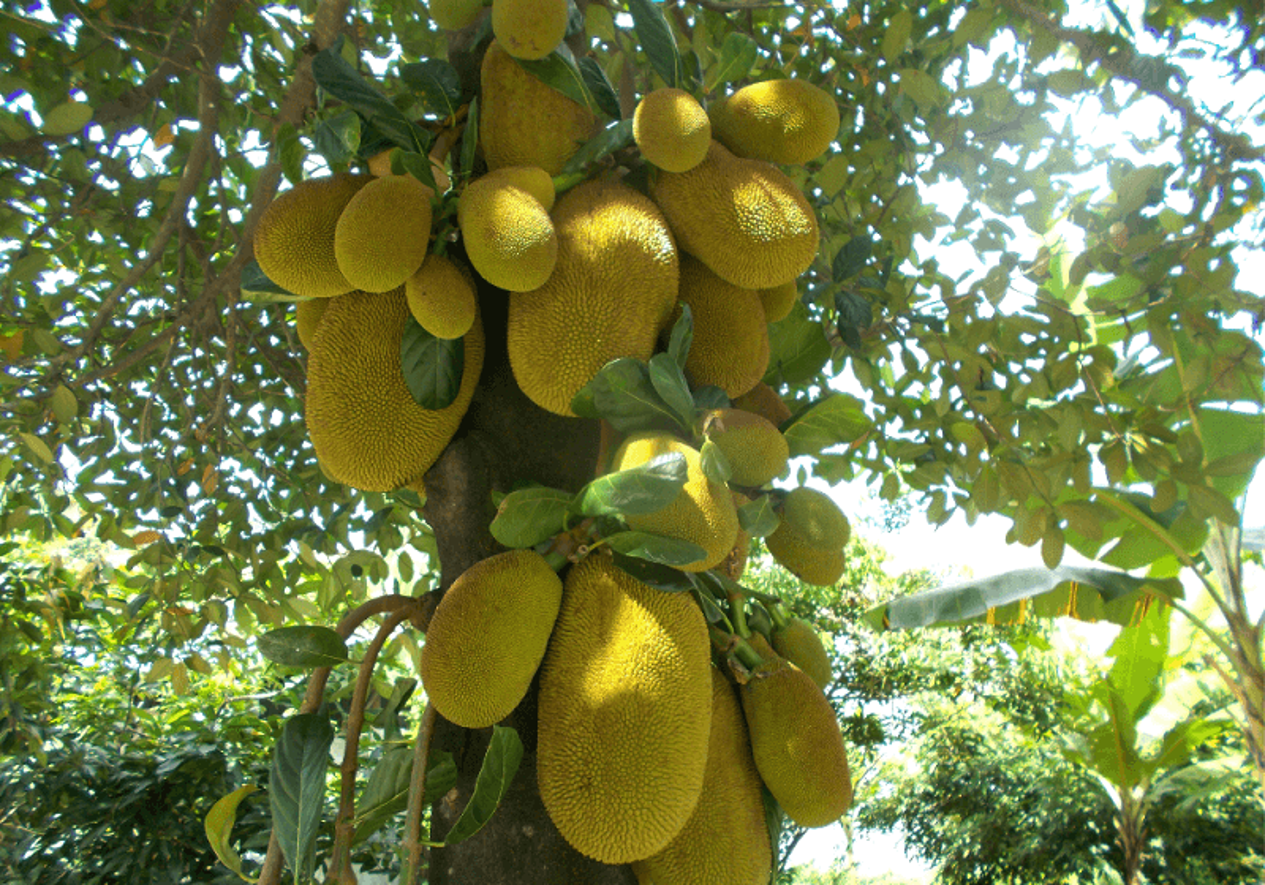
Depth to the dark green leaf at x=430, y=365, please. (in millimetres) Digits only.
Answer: 1569
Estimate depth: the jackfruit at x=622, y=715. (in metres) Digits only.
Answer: 1.37
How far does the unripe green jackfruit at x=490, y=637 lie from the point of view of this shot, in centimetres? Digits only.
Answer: 138
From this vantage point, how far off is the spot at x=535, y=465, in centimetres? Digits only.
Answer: 165
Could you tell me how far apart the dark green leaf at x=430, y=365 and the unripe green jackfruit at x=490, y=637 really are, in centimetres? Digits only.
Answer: 43
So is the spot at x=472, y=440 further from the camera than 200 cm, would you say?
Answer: no
